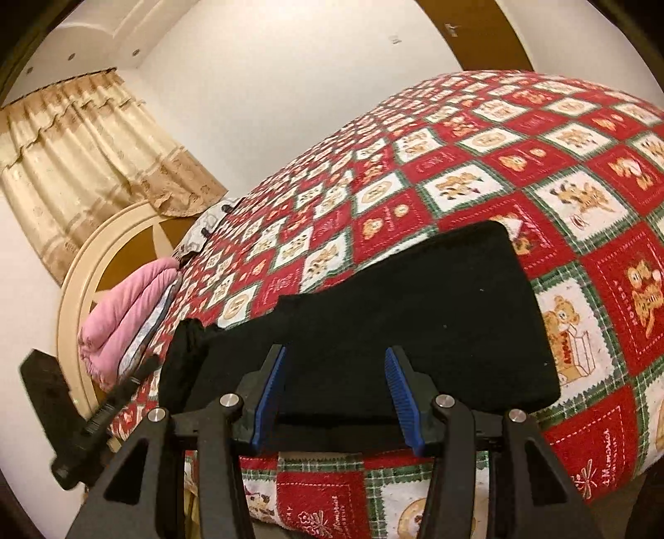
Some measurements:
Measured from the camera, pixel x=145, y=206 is 47.6 inches away.
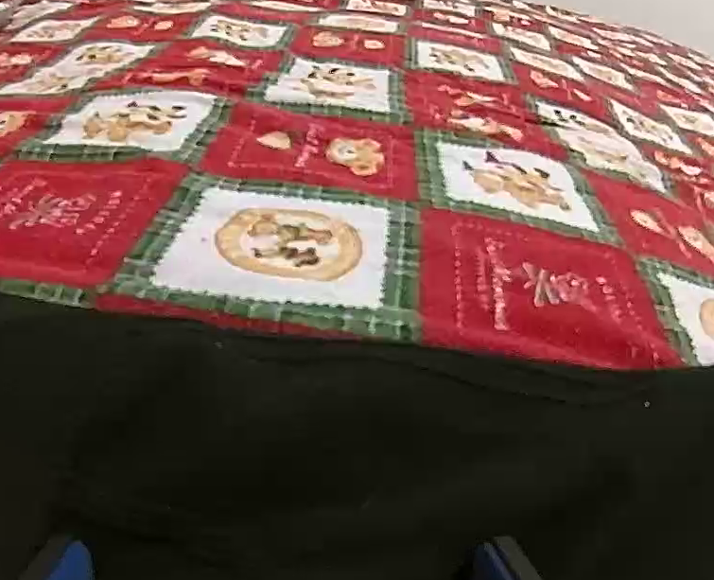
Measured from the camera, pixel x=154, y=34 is 18.2 inches away.
